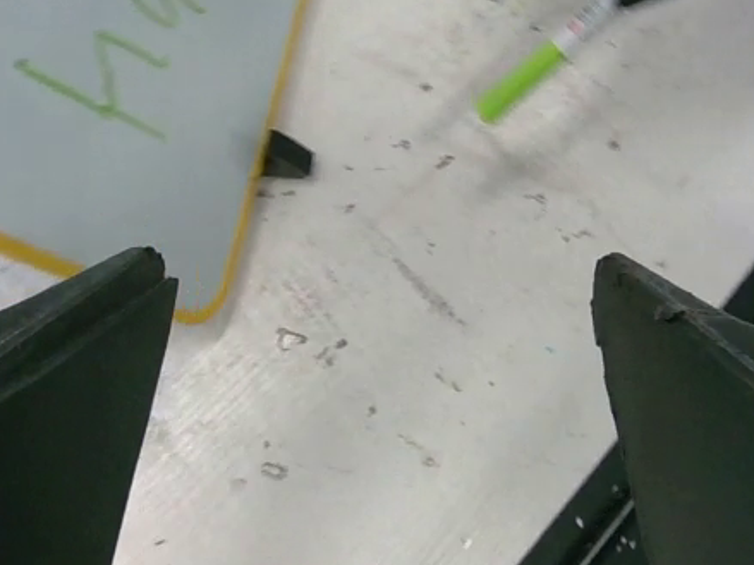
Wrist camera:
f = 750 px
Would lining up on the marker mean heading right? Yes
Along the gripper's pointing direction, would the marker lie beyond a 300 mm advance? No
